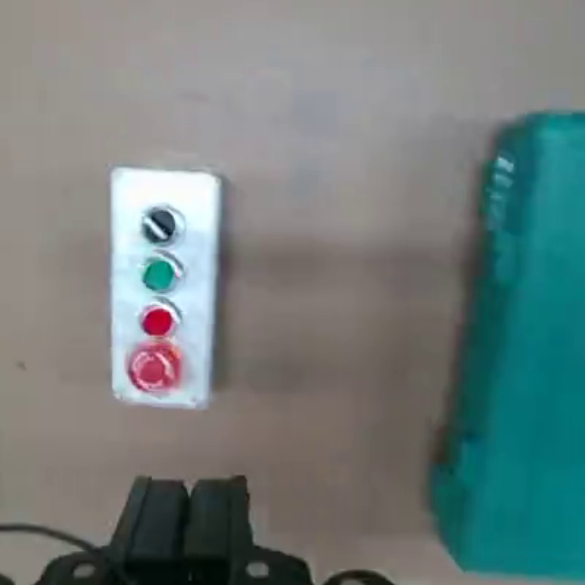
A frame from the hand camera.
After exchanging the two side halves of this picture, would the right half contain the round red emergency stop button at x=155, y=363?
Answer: yes
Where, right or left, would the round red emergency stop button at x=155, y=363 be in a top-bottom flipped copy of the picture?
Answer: left
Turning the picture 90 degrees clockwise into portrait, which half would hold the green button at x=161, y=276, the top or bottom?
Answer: top
